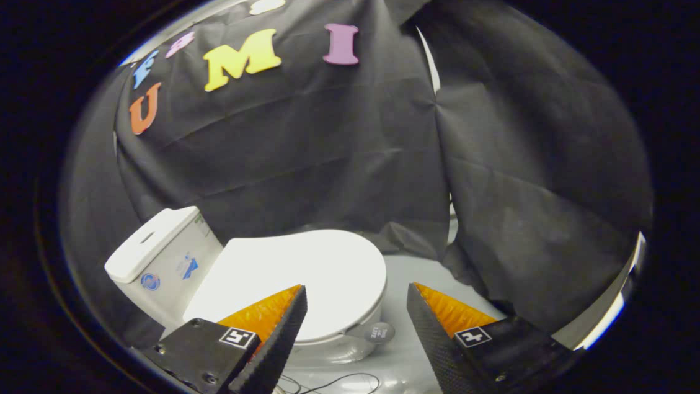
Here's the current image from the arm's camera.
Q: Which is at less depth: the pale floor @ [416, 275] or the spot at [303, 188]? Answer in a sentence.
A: Weighing the pale floor @ [416, 275] against the spot at [303, 188] for camera distance, the nearer is the pale floor @ [416, 275].
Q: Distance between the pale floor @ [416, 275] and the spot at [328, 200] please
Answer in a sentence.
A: The direct distance between the pale floor @ [416, 275] and the spot at [328, 200] works out to 24.8 inches.
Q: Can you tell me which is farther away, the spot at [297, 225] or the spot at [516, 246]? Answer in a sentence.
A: Comparing the spot at [516, 246] and the spot at [297, 225], the more distant object is the spot at [297, 225].
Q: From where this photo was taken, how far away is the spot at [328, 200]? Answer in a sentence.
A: The distance between the lens and the spot at [328, 200] is 42.8 inches.
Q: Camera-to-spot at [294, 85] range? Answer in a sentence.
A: The spot at [294, 85] is at a depth of 29.8 inches.
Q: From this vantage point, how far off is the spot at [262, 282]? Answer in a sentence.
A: From where the picture was taken, the spot at [262, 282] is about 15.1 inches away.
